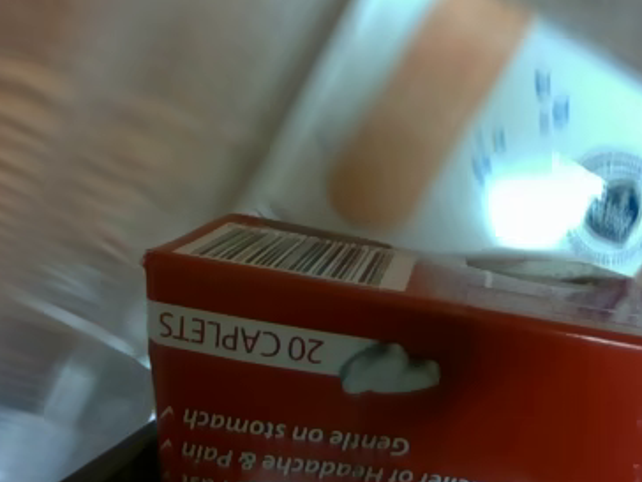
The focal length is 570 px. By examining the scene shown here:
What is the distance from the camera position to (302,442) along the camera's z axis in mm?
65

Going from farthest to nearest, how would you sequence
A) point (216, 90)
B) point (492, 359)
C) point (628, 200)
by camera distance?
point (216, 90) → point (628, 200) → point (492, 359)

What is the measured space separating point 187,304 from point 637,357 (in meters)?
0.048

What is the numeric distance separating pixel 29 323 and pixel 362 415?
14.7 cm

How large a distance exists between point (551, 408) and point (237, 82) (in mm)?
126

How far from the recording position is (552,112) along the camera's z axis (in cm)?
14.1

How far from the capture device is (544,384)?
0.059 meters

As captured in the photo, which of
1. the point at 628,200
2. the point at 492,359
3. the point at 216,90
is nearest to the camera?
the point at 492,359

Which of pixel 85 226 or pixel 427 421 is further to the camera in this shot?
pixel 85 226

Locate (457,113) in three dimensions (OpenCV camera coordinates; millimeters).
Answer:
(37, -34, 150)

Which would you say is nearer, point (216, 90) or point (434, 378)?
point (434, 378)

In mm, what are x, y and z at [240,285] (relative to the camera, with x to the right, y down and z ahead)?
(-8, 5, 61)

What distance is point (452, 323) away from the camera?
0.059 metres

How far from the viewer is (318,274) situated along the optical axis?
0.062 meters

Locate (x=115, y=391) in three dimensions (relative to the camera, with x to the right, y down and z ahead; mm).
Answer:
(-61, 45, 178)

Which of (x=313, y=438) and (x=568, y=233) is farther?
(x=568, y=233)

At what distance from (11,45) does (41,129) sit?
0.079 ft

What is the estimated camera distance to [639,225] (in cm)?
14.1

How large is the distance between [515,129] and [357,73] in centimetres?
4.5

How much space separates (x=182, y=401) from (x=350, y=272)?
0.078 feet

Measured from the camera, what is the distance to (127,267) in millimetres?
172

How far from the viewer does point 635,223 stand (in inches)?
5.56

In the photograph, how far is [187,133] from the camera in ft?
0.536
